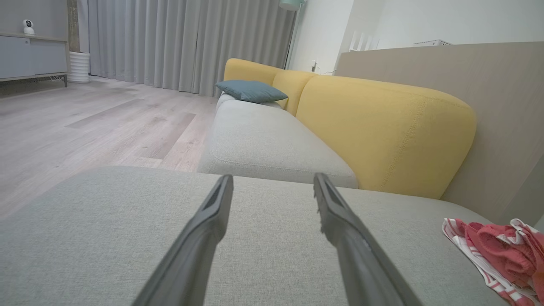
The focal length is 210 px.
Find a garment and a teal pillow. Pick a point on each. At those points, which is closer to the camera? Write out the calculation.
Garment: pixel (460, 235), depth ≈ 39.7 cm
Teal pillow: pixel (253, 92), depth ≈ 167.1 cm
Comparison: 39.7 < 167.1
Answer: garment
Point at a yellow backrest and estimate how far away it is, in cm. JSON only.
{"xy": [397, 128], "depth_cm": 67.7}
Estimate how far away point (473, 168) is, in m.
0.70
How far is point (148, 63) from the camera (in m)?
3.17
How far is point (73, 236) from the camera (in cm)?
25.2
